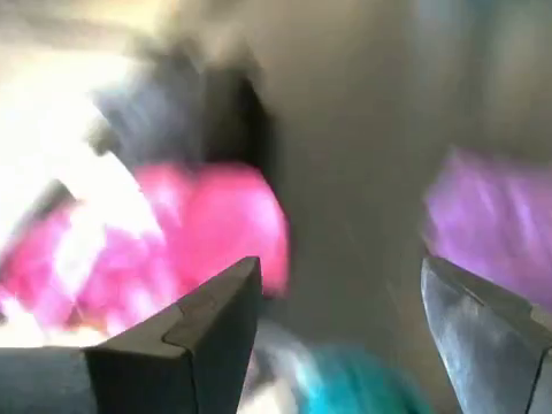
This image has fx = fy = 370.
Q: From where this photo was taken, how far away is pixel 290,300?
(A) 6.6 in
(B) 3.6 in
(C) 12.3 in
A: C
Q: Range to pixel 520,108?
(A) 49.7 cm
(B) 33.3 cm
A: B
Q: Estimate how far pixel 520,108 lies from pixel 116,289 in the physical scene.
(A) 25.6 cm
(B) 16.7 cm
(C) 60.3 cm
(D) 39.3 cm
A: D
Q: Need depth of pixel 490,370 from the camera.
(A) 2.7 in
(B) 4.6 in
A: A
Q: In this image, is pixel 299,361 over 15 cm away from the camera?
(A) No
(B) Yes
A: B
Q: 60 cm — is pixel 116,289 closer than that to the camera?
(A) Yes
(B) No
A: A
